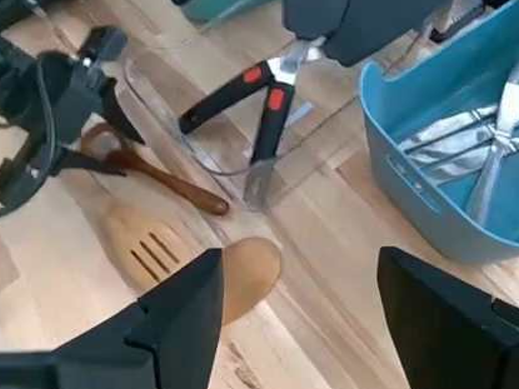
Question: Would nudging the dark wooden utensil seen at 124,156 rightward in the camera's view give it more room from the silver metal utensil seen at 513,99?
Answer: No

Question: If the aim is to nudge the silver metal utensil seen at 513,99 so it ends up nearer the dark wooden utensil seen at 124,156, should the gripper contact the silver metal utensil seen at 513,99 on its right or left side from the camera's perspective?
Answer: Right

